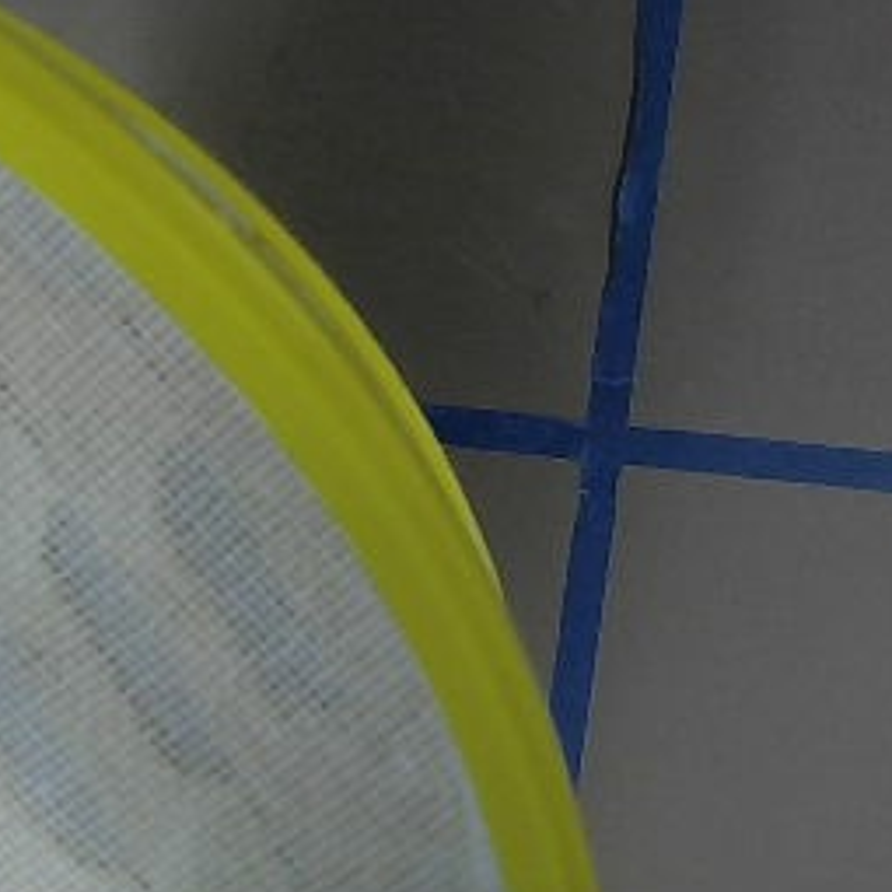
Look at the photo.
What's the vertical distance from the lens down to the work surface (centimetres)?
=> approximately 38.3 centimeters
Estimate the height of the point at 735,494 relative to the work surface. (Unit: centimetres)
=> approximately 0.0 centimeters
